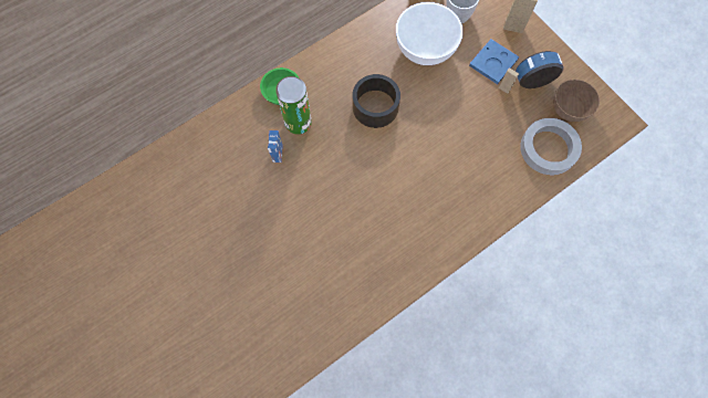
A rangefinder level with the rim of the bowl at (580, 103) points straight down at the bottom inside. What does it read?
Approximately 1.5in

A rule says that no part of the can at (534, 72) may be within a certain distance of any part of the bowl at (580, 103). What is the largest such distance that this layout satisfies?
Approximately 0.7in

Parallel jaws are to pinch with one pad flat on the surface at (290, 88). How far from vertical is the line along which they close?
Approximately 0 degrees

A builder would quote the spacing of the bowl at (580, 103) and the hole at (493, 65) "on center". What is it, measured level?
Approximately 6.8in

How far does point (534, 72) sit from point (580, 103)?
Approximately 5.1in

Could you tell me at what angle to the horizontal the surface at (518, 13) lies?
Approximately 90 degrees

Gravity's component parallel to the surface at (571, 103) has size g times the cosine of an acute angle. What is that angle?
Approximately 89 degrees

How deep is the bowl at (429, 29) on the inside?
Approximately 2.3in

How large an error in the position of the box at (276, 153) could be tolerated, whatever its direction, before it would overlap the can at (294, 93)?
Approximately 1.1in

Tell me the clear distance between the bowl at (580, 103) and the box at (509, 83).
Approximately 3.1in

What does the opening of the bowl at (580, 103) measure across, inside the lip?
Approximately 3.2in

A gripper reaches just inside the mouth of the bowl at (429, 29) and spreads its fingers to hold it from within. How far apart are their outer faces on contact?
Approximately 4.9in

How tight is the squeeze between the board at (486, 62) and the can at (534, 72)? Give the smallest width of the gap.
Approximately 0.8in

